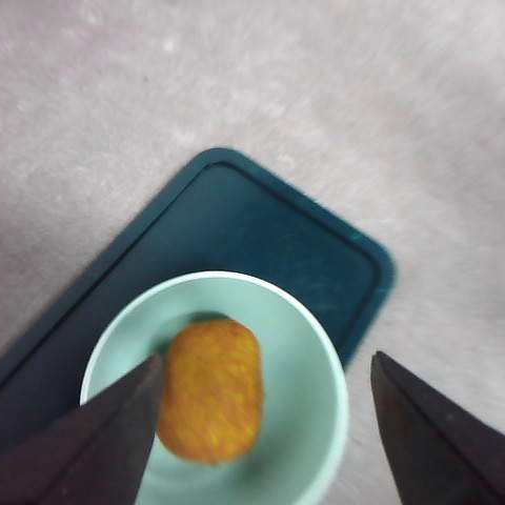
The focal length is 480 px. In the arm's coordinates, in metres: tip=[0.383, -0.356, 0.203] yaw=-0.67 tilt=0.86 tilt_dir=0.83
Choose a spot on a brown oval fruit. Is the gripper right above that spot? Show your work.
Brown oval fruit: pixel (210, 390)
Where the gripper would land: (250, 436)
Offset right in the picture: about -0.021 m
Offset up in the picture: about 0.019 m
Picture right, in the arm's axes = (cos(yaw), sin(yaw)) = (cos(-0.67), sin(-0.67)) = (0.784, -0.621)
Picture up, in the arm's axes = (-sin(yaw), cos(yaw)) = (0.621, 0.784)
Move = offset right * picture right + offset up * picture up = -0.021 * (0.784, -0.621) + 0.019 * (0.621, 0.784) = (-0.005, 0.028) m
New position = tip + move = (0.383, -0.356) + (-0.005, 0.028) = (0.378, -0.328) m
Length of the move = sqrt((-0.005)^2 + 0.028^2) = 0.028 m
Lined up (within 0.02 m)? 0.028 >= 0.02, so no
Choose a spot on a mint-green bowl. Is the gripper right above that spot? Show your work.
Mint-green bowl: pixel (323, 348)
Where the gripper would land: (250, 436)
Offset right in the picture: about 0.035 m
Offset up in the picture: about 0.041 m
Picture right, in the arm's axes = (cos(yaw), sin(yaw)) = (cos(-0.67), sin(-0.67)) = (0.784, -0.621)
Picture up, in the arm's axes = (-sin(yaw), cos(yaw)) = (0.621, 0.784)
Move = offset right * picture right + offset up * picture up = 0.035 * (0.784, -0.621) + 0.041 * (0.621, 0.784) = (0.053, 0.010) m
New position = tip + move = (0.383, -0.356) + (0.053, 0.010) = (0.436, -0.346) m
Length of the move = sqrt(0.053^2 + 0.010^2) = 0.054 m
Lined up (within 0.02 m)? 0.054 >= 0.02, so no
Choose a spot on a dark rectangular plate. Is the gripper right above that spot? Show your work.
Dark rectangular plate: pixel (241, 221)
Where the gripper would land: (250, 436)
Offset right in the picture: about -0.007 m
Offset up in the picture: about 0.141 m
Picture right, in the arm's axes = (cos(yaw), sin(yaw)) = (cos(-0.67), sin(-0.67)) = (0.784, -0.621)
Picture up, in the arm's axes = (-sin(yaw), cos(yaw)) = (0.621, 0.784)
Move = offset right * picture right + offset up * picture up = -0.007 * (0.784, -0.621) + 0.141 * (0.621, 0.784) = (0.082, 0.115) m
New position = tip + move = (0.383, -0.356) + (0.082, 0.115) = (0.465, -0.241) m
Length of the move = sqrt(0.082^2 + 0.115^2) = 0.141 m
Lined up (within 0.02 m)? 0.141 >= 0.02, so no
